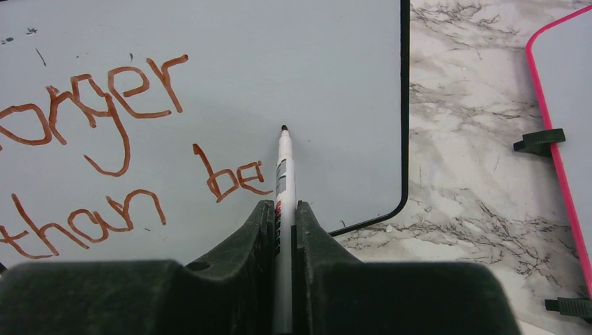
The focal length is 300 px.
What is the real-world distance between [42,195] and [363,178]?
8.45 inches

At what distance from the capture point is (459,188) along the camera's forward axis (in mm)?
299

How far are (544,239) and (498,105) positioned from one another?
0.482ft

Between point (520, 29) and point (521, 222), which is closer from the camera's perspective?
point (521, 222)

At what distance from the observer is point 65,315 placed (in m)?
0.030

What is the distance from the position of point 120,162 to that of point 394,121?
7.19 inches

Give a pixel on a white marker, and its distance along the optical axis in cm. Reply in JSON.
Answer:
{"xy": [283, 171], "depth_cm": 16.2}

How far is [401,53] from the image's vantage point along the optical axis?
187 millimetres

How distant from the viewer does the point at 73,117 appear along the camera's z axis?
0.167 metres

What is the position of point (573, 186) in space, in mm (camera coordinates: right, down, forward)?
(245, 15, 267)

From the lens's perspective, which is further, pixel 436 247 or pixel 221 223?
pixel 436 247

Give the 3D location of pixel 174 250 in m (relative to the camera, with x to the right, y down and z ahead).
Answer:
(-0.094, 0.062, 0.230)

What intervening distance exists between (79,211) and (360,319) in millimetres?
226

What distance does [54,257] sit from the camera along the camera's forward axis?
211 millimetres

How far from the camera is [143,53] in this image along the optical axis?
0.159m

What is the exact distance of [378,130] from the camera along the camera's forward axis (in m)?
0.214

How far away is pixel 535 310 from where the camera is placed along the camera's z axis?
0.259 metres

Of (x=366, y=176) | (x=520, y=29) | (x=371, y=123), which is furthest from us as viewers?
(x=520, y=29)
